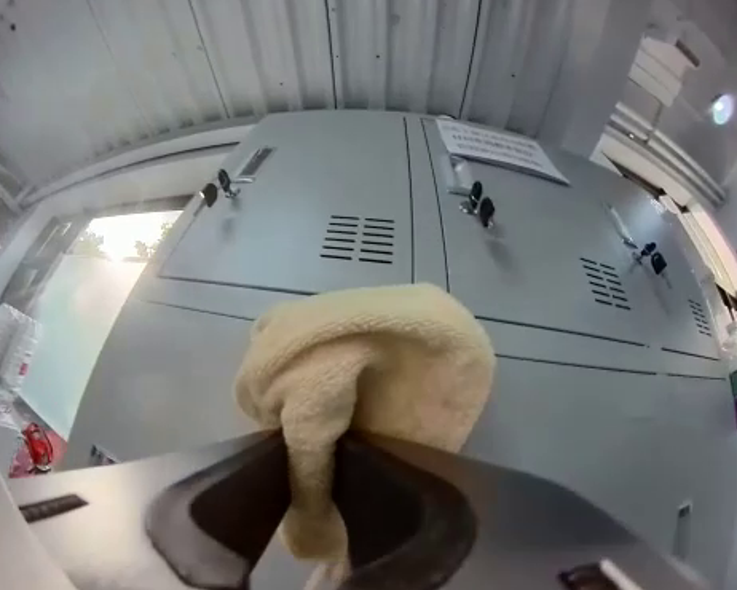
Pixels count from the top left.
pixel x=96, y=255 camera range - 1.13 metres
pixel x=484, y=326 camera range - 0.19 metres
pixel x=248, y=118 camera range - 1.18 metres
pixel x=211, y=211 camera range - 0.25 metres
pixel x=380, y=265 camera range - 0.21 metres
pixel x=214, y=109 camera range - 1.14 metres
